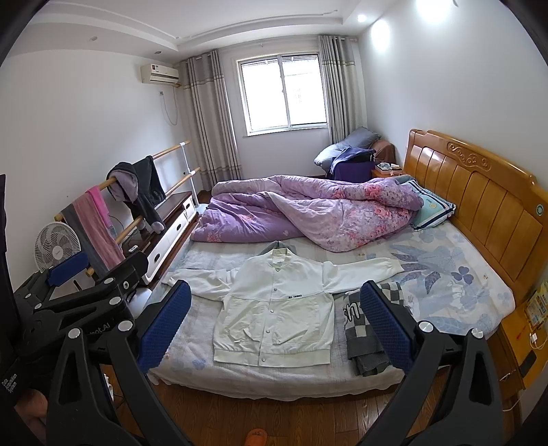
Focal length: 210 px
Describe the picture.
A robot's gripper faces a bed in a bright bedroom, with a white long-sleeved garment spread out on the mattress, a floral blanket behind it and a curtained window at the back.

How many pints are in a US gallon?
There are 8 pints in a US gallon.

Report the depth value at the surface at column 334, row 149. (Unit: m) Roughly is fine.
It's about 2.7 m away.

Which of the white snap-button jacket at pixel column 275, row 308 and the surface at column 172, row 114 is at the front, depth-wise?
The nearer one is the white snap-button jacket at pixel column 275, row 308.

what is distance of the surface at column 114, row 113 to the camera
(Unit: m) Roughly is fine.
It's roughly 1.5 m from the lens.

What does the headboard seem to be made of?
Brown wood

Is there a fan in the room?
Yes, on the left

